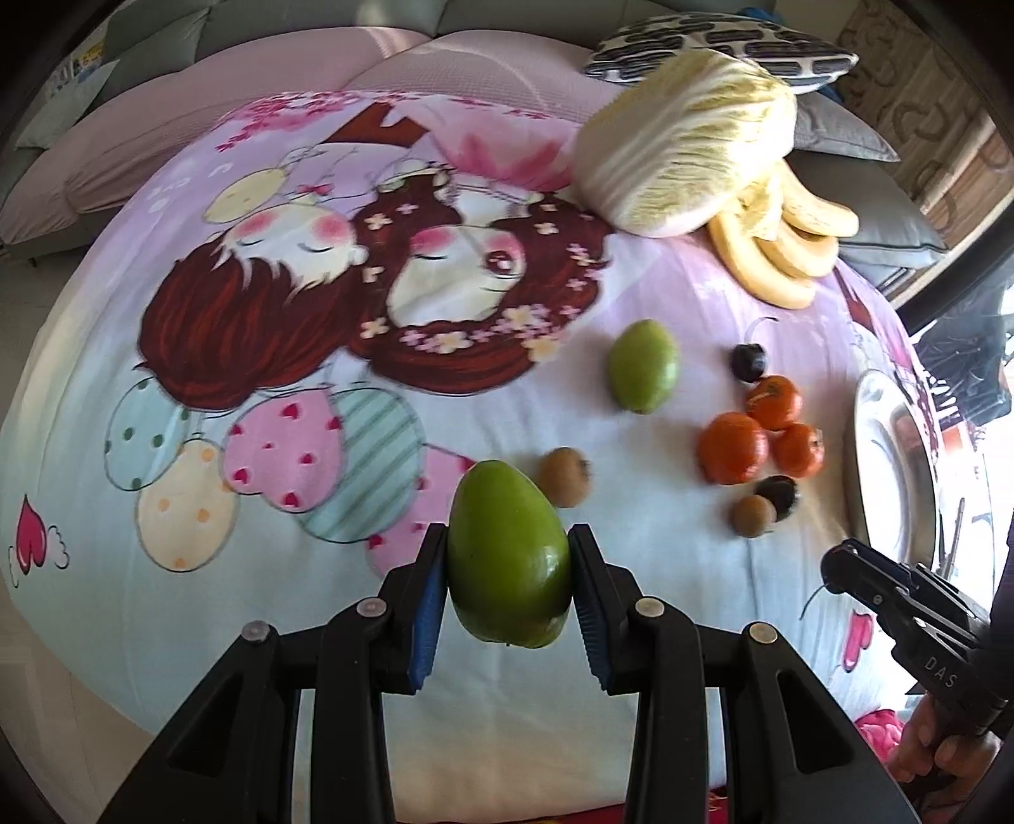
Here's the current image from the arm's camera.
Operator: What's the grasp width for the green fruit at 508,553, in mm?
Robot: Around 32 millimetres.
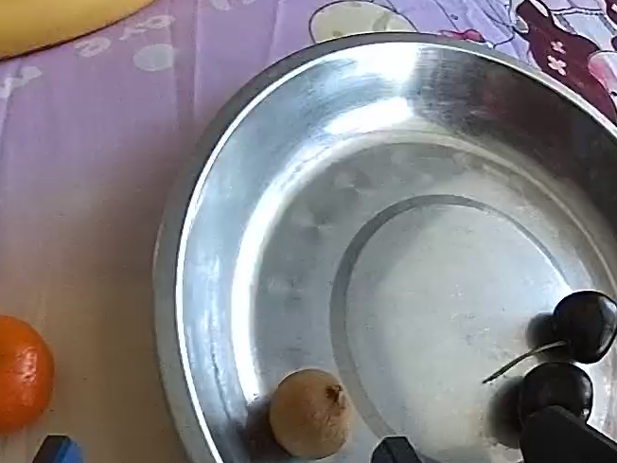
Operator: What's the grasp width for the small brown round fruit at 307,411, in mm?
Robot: Around 24 millimetres.
